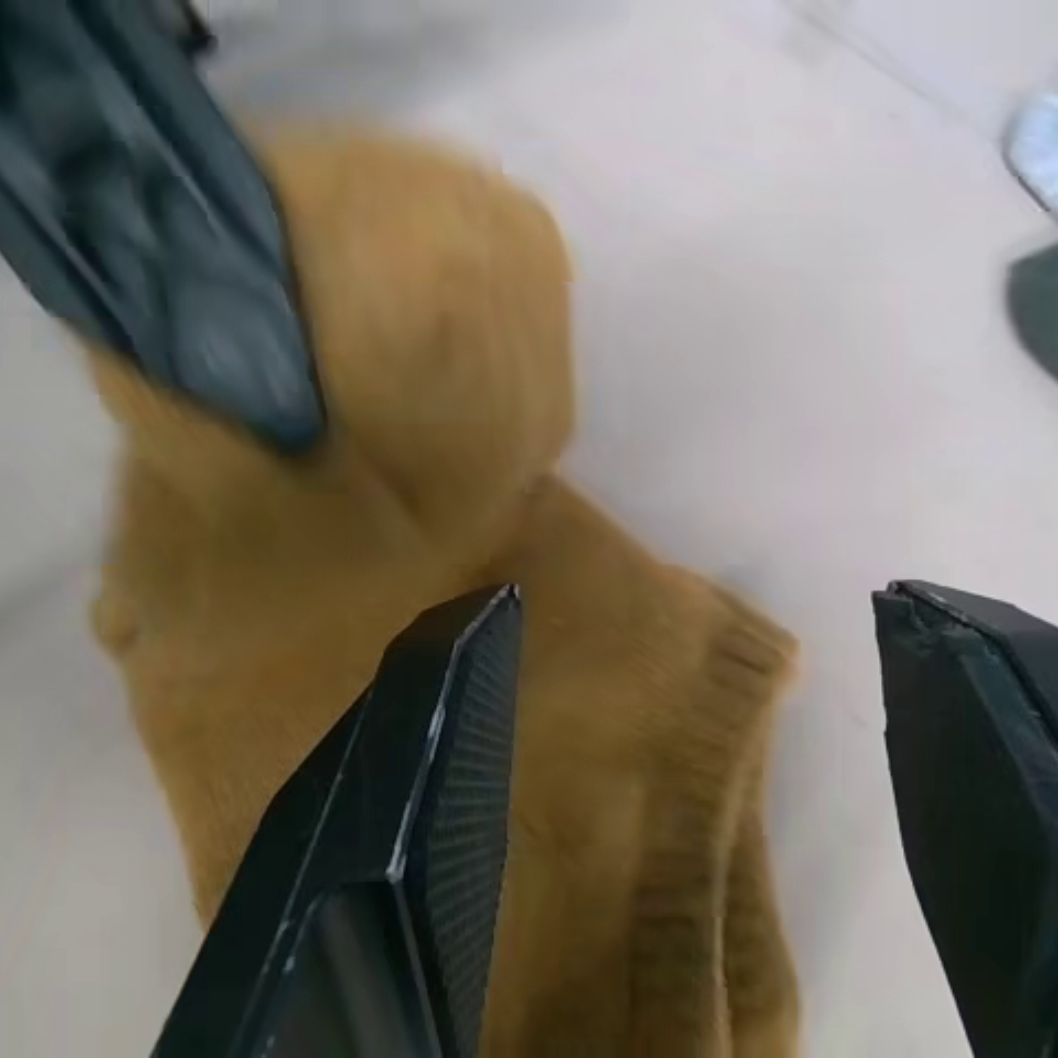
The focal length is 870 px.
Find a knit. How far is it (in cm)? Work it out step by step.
Position in the image: (622, 759)
Opposite edges: (99, 596), (723, 592)
Span in the image = √((723 − 99)² + (596 − 592)²) = 624 px
True span ≈ 9.7 cm
Depth = focal length × true span / span in the image = 870 × 9.7 / 624 = 13.5 cm
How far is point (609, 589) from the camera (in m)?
0.143
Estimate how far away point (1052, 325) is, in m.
0.234
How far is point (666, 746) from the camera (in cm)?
13.1
